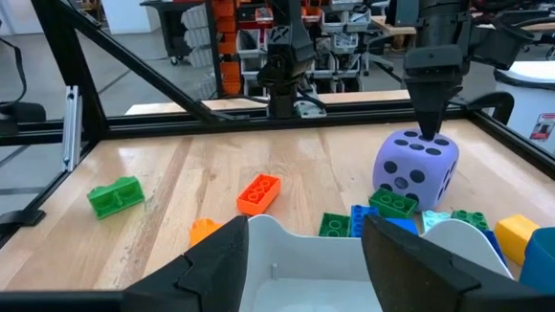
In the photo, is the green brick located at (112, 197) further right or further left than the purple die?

Left

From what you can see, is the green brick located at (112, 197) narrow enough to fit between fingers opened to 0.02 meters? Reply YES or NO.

NO

